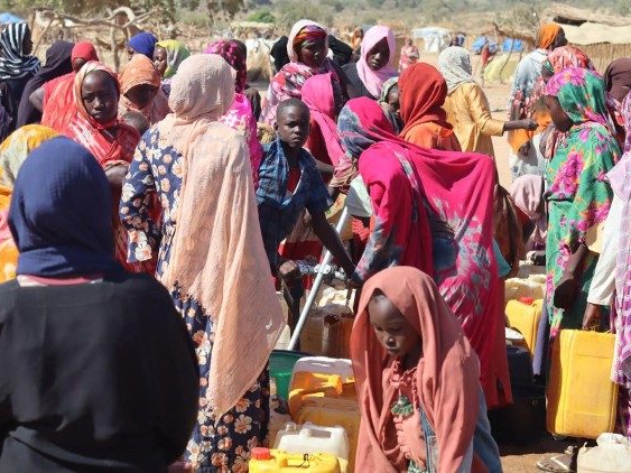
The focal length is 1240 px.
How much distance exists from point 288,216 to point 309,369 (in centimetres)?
72

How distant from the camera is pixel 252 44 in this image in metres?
29.8

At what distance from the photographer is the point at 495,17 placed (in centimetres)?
4940

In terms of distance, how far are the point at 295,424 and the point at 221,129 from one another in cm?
132

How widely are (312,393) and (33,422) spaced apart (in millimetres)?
2979

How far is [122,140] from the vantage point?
19.8 feet

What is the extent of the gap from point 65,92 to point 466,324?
2.94 meters

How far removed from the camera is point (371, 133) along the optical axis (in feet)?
19.3

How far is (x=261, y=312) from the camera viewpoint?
16.8 feet

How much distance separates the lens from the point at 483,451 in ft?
14.0

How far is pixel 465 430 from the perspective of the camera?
4034 mm

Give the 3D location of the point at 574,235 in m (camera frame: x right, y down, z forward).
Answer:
(1.23, 0.00, 5.97)

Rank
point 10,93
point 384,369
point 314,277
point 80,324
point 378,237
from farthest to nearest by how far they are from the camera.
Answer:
point 10,93
point 314,277
point 378,237
point 384,369
point 80,324

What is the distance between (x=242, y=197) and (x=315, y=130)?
11.9 feet

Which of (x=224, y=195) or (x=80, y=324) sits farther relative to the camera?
(x=224, y=195)

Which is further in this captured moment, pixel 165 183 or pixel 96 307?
pixel 165 183

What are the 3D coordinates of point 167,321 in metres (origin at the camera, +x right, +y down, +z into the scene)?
(-0.35, 0.20, 2.91)

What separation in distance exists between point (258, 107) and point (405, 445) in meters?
6.03

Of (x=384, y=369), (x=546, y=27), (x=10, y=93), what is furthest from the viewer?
(x=546, y=27)

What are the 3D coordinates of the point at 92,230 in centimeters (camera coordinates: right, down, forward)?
(-51, -1, 282)

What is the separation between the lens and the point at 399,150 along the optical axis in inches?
228

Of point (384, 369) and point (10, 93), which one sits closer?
point (384, 369)

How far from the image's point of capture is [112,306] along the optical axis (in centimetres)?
279
